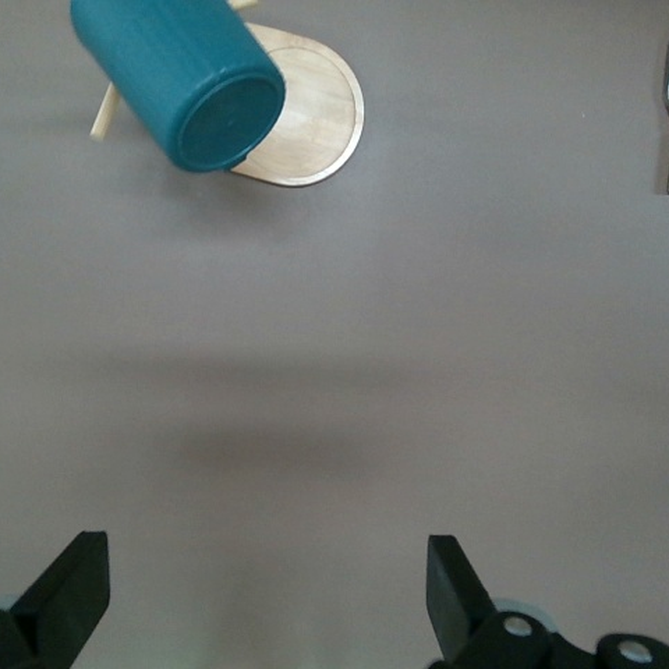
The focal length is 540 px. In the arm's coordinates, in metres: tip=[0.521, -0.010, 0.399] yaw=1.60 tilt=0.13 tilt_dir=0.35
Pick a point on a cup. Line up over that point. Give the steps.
Cup: at (188, 77)
Spot straight below the gripper: (277, 317)
Gap right in the picture ≈ -0.036 m
Gap up in the picture ≈ 0.166 m
Picture right, in the arm's axes = (cos(yaw), sin(yaw)) = (cos(1.60), sin(1.60)) = (-0.029, 1.000)
Picture up, in the arm's axes = (-sin(yaw), cos(yaw)) = (-1.000, -0.029)
Move = gap right · picture right + gap up · picture up = -0.036 · (-0.029, 1.000) + 0.166 · (-1.000, -0.029) = (-0.165, -0.041) m
Goal = tip + move = (0.521, -0.010) + (-0.165, -0.041) = (0.356, -0.051) m
Length of the move = √((-0.165)² + (-0.041)²) = 0.170 m
Lined up before the move (within 0.02 m)? 0.170 ≥ 0.02, so no
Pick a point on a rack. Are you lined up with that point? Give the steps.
Rack: at (321, 119)
Spot straight below the gripper: (277, 317)
Gap right in the picture ≈ 0.049 m
Gap up in the picture ≈ 0.194 m
Picture right, in the arm's axes = (cos(yaw), sin(yaw)) = (cos(1.60), sin(1.60)) = (-0.029, 1.000)
Picture up, in the arm's axes = (-sin(yaw), cos(yaw)) = (-1.000, -0.029)
Move = gap right · picture right + gap up · picture up = 0.049 · (-0.029, 1.000) + 0.194 · (-1.000, -0.029) = (-0.195, 0.043) m
Goal = tip + move = (0.521, -0.010) + (-0.195, 0.043) = (0.326, 0.033) m
Length of the move = √((-0.195)² + 0.043²) = 0.200 m
Lined up (within 0.02 m)? 0.200 ≥ 0.02, so no
